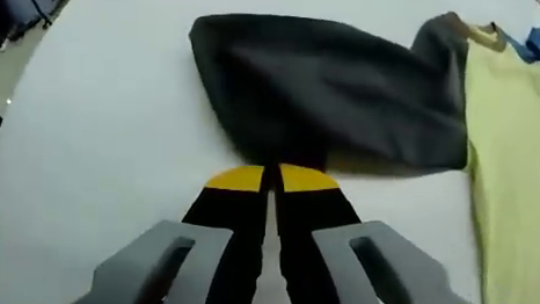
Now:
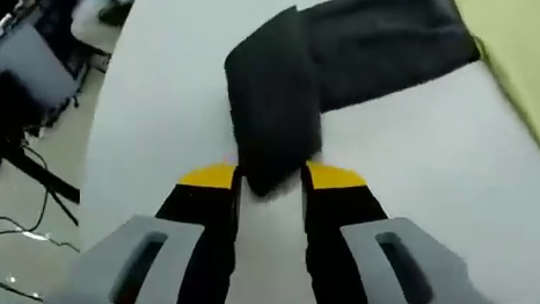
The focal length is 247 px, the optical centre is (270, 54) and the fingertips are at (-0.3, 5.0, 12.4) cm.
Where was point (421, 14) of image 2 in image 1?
[422, 85]
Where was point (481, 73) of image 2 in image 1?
[459, 183]
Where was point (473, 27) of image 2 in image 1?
[473, 125]
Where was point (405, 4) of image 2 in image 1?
[411, 66]
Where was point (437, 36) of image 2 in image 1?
[431, 121]
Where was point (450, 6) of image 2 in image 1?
[459, 91]
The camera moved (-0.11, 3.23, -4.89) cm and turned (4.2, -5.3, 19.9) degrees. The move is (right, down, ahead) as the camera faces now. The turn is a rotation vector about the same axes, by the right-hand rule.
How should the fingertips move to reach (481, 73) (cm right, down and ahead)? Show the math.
In image 1: (459, 183)
Lens distortion: too large to triangulate
Depth ≈ 14.9 cm
Right of the camera ≈ 17.7 cm
Down from the camera ≈ 1.6 cm
Offset = (right, down, depth) − fingertips = (17.7, 1.6, 14.9) − (-0.3, 5.0, 12.4) = (18.0, -3.4, 2.5) cm
Between the fingers? no
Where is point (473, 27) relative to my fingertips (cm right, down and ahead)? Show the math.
In image 1: (473, 125)
Lens distortion: too large to triangulate
Depth ≈ 17.7 cm
Right of the camera ≈ 19.6 cm
Down from the camera ≈ -2.6 cm
Offset = (right, down, depth) − fingertips = (19.6, -2.6, 17.7) − (-0.3, 5.0, 12.4) = (19.9, -7.6, 5.3) cm
Between the fingers? no
